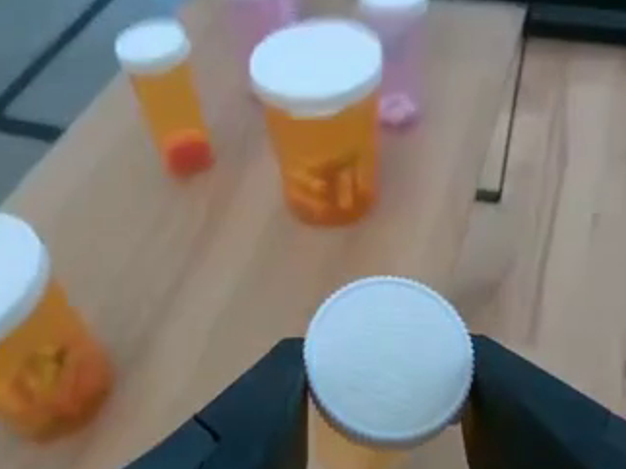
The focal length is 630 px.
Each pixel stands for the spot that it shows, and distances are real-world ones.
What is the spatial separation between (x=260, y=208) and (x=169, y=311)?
59 mm

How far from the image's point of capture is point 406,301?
0.330 feet

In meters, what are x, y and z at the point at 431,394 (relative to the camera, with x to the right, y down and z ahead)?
(0.018, 0.024, 0.093)

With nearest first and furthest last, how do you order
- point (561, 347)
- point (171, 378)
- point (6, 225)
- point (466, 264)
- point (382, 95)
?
point (6, 225)
point (171, 378)
point (382, 95)
point (561, 347)
point (466, 264)

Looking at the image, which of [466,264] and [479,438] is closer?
[479,438]

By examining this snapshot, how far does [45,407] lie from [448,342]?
0.145m

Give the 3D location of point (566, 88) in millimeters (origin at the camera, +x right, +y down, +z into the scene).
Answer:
(212, -122, 524)

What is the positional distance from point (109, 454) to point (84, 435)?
0.012m

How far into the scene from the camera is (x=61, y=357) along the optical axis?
0.186m

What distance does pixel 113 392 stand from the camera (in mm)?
214

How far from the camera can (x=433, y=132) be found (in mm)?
285

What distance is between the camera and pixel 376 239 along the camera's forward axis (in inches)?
9.75

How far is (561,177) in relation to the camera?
459 millimetres

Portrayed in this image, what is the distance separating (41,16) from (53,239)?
244.8 cm

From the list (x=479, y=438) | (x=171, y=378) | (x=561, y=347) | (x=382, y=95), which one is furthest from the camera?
(x=561, y=347)

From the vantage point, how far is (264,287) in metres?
0.237

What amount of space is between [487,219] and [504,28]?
0.147 m

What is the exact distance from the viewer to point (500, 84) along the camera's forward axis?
30.5 centimetres

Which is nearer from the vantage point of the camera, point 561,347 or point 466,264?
point 561,347

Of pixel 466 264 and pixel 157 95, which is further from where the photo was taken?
pixel 466 264

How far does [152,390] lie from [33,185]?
0.128 metres

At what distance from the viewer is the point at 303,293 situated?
0.234m

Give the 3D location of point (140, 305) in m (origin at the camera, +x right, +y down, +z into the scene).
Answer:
(-0.065, 0.027, 0.238)
